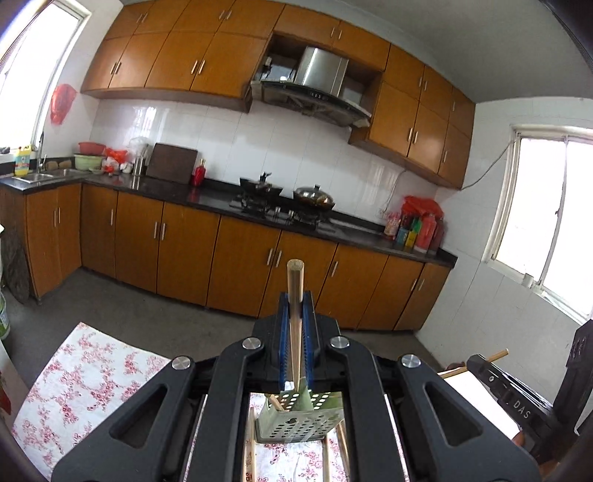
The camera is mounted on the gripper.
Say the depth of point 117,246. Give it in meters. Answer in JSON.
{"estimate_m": 1.22}
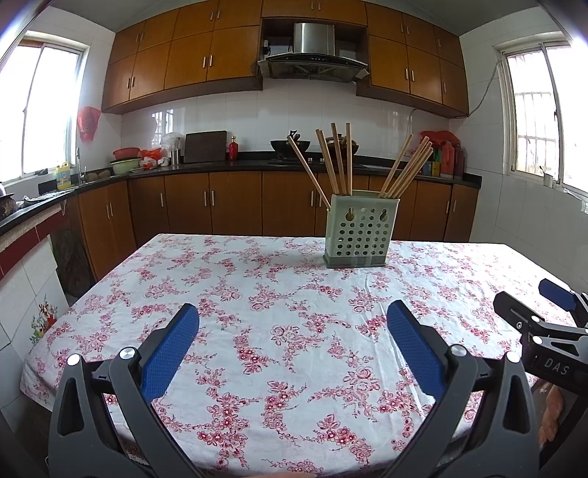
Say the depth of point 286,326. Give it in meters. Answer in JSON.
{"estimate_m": 0.28}
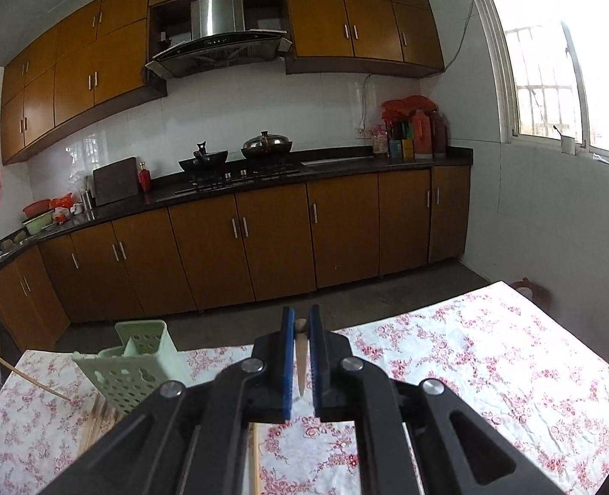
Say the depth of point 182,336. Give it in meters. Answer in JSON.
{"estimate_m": 1.35}
